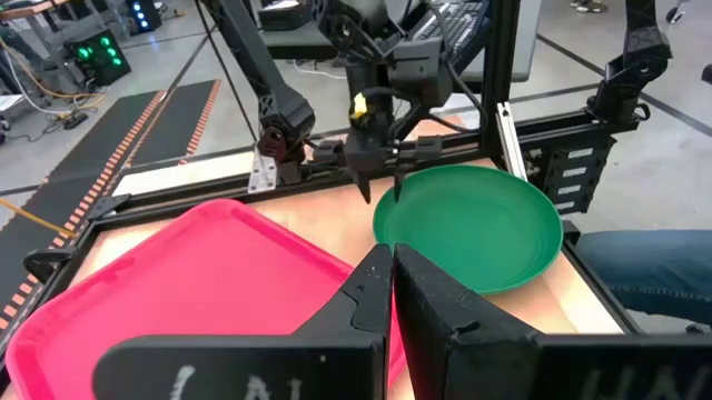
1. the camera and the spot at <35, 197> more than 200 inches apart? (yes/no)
no
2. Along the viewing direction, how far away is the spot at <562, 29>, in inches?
130.4 inches
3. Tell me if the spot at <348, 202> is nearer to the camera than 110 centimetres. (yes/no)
yes
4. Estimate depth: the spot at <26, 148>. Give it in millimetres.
2989 millimetres
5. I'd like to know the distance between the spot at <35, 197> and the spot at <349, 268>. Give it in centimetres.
287.7 centimetres
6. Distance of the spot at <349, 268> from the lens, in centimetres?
47.8 centimetres
